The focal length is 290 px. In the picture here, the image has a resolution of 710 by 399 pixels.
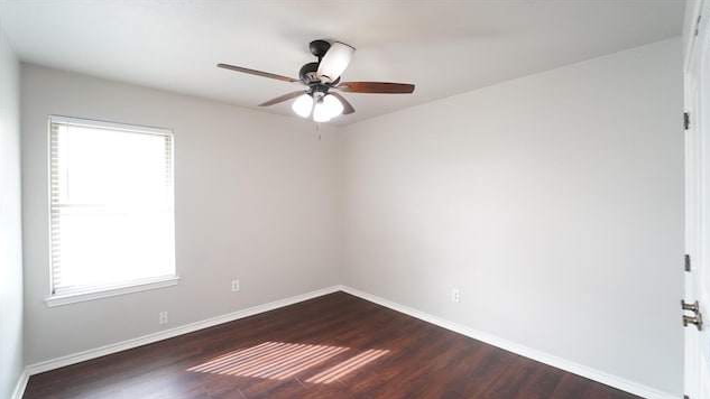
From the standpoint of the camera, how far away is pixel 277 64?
2385 millimetres

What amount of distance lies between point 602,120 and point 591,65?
1.47ft

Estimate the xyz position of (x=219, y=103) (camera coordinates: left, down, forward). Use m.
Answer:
(1.55, -1.09, 3.34)

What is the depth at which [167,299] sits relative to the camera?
3011 millimetres

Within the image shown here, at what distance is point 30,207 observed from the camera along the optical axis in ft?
7.71

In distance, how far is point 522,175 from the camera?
268 centimetres

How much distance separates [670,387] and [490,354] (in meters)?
1.15

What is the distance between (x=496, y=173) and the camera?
2849 mm

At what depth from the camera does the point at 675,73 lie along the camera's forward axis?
1967mm

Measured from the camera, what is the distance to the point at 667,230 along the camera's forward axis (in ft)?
6.57

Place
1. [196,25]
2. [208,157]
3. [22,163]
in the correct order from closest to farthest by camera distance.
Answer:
1. [196,25]
2. [22,163]
3. [208,157]

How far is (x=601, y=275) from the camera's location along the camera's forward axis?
226 centimetres

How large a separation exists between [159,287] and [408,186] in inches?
115

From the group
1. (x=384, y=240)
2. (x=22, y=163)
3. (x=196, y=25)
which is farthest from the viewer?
(x=384, y=240)

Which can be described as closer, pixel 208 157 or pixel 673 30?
pixel 673 30

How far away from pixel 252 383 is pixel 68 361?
1655 millimetres

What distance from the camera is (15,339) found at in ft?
6.85

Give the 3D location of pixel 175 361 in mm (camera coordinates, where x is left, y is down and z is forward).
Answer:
(1577, 1424, 2578)

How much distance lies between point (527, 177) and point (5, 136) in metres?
3.87

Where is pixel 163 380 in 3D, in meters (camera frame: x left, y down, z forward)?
(1.51, 1.43, 2.32)

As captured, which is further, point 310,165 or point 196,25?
point 310,165

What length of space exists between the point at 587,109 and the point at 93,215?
432 cm

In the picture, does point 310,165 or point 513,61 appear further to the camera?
point 310,165
